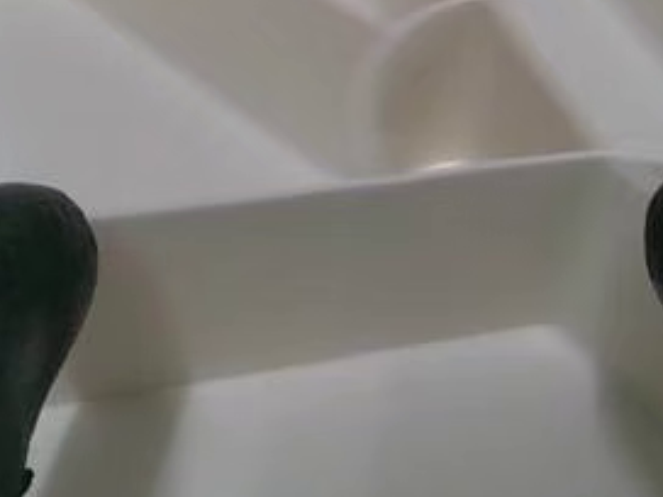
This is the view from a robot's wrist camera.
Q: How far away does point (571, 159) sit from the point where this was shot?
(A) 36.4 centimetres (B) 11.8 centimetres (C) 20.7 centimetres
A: B
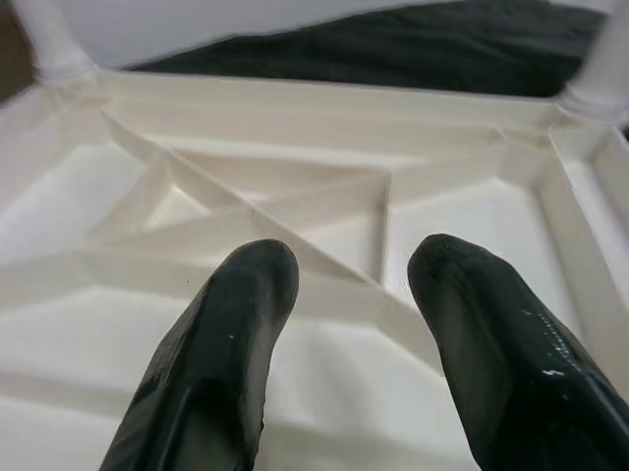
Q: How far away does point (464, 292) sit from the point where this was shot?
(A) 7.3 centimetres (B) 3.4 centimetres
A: A
